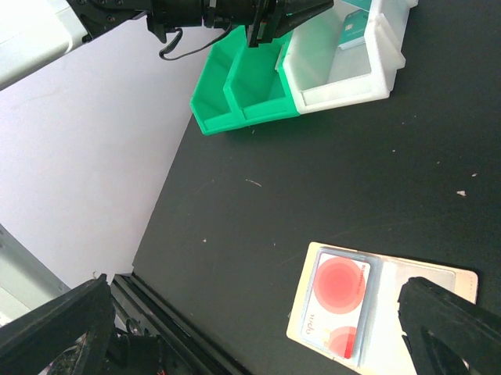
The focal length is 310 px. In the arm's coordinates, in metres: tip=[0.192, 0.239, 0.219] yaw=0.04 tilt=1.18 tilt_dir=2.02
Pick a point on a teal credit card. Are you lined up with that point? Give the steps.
Teal credit card: pixel (355, 21)
Where the gripper would land if lowered straight down: (457, 344)
Gap right in the picture ≈ 0.008 m, after correcting for the viewing angle (in raw pixels, the point is left of the landing spot)
Gap up in the picture ≈ 0.393 m
Picture right, in the arm's axes = (cos(yaw), sin(yaw)) = (cos(0.04), sin(0.04)) = (0.999, 0.040)
Picture up, in the arm's axes = (-sin(yaw), cos(yaw)) = (-0.040, 0.999)
Move = gap right × picture right + gap up × picture up = 0.008 × (0.999, 0.040) + 0.393 × (-0.040, 0.999) = (-0.008, 0.393) m
Target = tip + move = (0.192, 0.239) + (-0.008, 0.393) = (0.184, 0.632) m
Distance to move = √((-0.008)² + 0.393²) = 0.393 m
Lined up (within 0.02 m)? 0.393 ≥ 0.02, so no
